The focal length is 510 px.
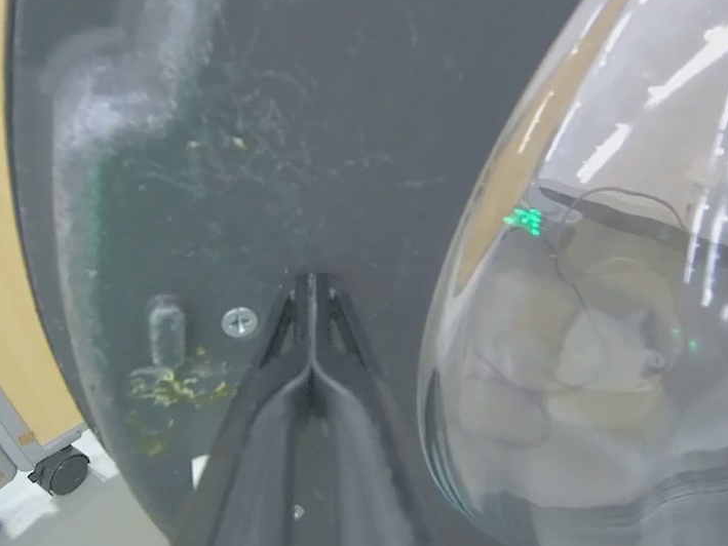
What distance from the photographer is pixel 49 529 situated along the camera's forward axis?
2.059 ft

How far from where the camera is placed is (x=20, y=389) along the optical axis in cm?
54.4

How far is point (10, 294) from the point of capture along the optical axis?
0.498 metres

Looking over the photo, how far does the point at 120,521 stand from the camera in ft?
2.077

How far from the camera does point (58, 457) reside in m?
0.630

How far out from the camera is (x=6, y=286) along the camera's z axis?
1.614ft

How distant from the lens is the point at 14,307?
1.661ft

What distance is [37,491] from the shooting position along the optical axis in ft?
2.180
